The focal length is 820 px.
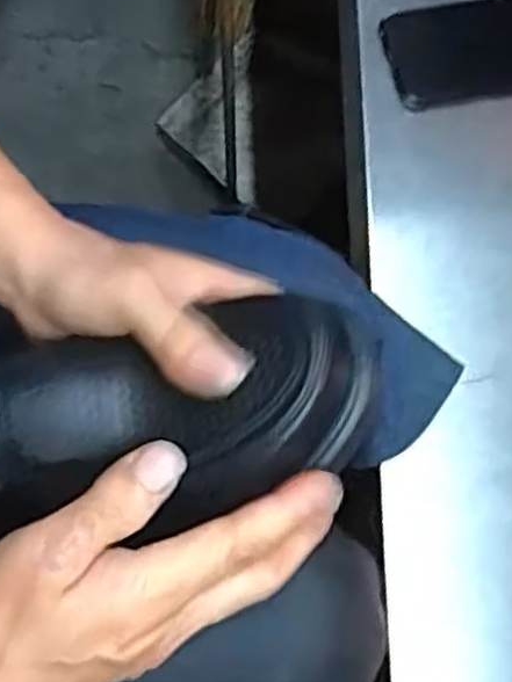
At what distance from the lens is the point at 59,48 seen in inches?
55.74

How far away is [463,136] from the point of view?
60.8cm

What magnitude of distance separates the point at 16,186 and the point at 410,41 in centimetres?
37.1

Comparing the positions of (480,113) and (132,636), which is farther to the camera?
(480,113)

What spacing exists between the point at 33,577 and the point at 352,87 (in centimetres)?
43.9

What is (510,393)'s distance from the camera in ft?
1.867

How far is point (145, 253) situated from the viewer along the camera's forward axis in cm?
37.1

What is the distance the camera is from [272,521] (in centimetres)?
31.9

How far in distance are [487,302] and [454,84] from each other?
0.168m

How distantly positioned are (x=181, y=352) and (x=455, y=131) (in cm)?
37.2

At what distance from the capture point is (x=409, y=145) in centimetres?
60.2

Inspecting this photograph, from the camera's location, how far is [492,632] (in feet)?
1.740

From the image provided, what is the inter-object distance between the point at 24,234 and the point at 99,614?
16.5cm

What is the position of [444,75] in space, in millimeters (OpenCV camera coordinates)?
(141, -200, 614)

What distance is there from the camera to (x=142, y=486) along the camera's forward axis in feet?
1.004

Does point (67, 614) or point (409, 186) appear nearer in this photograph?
point (67, 614)

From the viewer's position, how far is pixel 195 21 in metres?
1.387

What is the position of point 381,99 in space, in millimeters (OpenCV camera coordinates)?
(91, -178, 597)

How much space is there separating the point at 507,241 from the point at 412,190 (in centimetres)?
7.7

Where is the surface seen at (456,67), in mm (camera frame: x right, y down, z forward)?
(151, -207, 617)
